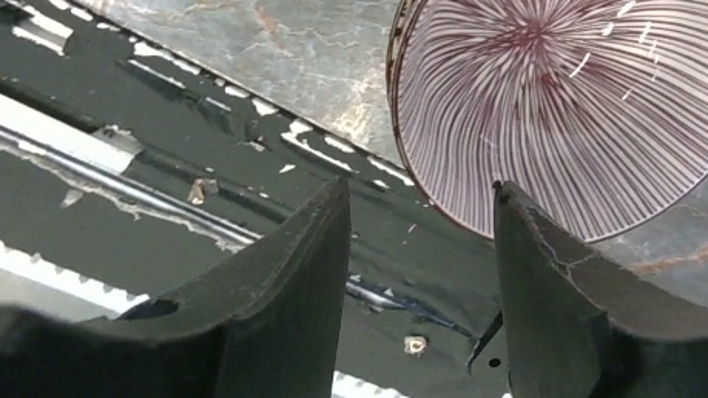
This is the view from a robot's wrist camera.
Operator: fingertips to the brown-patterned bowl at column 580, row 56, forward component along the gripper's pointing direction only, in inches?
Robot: around 2.7 inches
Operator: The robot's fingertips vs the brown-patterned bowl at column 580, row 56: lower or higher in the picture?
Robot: lower
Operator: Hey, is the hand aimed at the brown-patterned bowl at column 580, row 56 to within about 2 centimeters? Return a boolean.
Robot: false
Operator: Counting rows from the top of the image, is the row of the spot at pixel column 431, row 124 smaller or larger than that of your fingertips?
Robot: smaller
